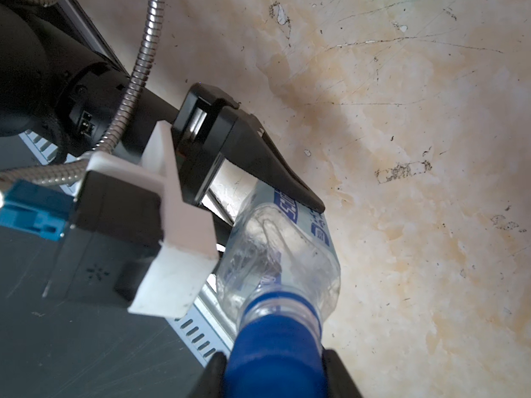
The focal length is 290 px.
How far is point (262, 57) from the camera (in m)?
0.29
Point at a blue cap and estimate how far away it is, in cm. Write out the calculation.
Pixel: (274, 373)
Opposite edges: (223, 378), (324, 374)
Apparent size = sqrt((324 - 223)^2 + (378 - 374)^2) = 101 px
Real size ≈ 2.7 cm
Depth = focal length * real size / apparent size = 290 * 2.7 / 101 = 7.8 cm
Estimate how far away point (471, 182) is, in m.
0.30
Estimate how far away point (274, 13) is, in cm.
28.1
